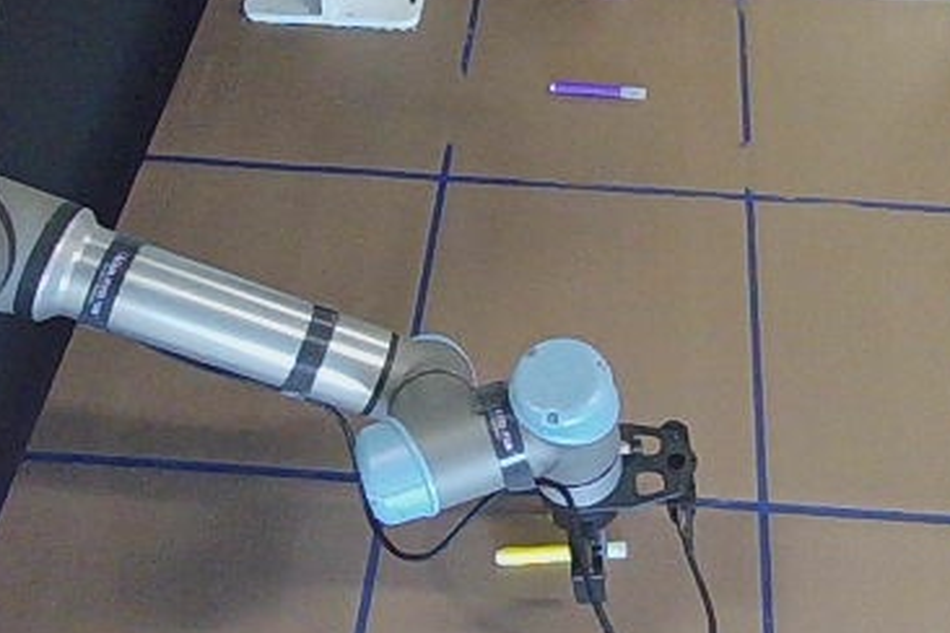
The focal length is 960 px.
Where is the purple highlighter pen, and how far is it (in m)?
(624, 92), 1.336 m
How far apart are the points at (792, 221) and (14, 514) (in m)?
0.941
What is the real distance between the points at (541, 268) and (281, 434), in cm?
35.3
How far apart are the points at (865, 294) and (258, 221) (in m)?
0.761
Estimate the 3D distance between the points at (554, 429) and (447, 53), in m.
0.824
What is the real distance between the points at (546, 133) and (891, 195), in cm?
46.0
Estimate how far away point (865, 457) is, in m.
1.038
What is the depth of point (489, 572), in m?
0.971
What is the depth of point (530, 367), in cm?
69.1
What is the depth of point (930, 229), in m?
1.211
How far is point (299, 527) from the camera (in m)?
0.996
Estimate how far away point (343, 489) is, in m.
1.020
